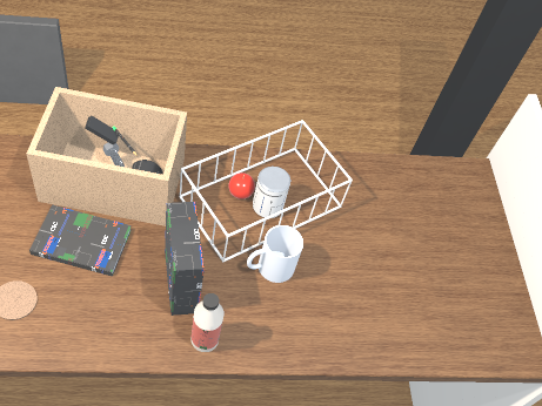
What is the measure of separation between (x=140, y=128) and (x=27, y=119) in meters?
1.337

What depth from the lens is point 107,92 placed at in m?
2.829

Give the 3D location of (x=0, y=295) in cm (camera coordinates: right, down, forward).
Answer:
(-56.2, 19.1, 135.0)

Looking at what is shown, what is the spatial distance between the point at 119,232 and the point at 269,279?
0.351 meters

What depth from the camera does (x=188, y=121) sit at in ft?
9.184

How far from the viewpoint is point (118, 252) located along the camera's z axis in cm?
143.6

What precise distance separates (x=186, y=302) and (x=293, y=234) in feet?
0.910

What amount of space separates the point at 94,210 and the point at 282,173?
1.433 feet

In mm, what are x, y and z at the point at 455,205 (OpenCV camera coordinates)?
(457, 8, 1680)

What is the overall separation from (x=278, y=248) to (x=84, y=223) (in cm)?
43.8

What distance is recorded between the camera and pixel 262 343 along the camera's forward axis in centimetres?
138.2

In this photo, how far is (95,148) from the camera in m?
1.615

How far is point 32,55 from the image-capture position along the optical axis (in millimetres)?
2524

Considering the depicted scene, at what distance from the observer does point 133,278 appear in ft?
4.674

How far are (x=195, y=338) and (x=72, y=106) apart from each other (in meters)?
0.610

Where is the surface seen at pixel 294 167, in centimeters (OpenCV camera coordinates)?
(5.8, -8.9, 167.6)

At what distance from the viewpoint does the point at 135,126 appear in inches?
60.56

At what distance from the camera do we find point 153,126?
5.022 ft
